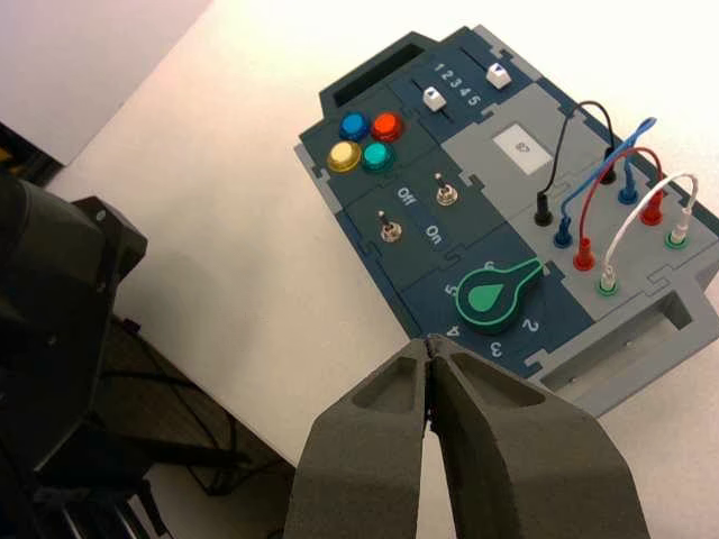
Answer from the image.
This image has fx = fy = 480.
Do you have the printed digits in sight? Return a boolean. True
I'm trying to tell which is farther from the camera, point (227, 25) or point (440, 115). Point (227, 25)
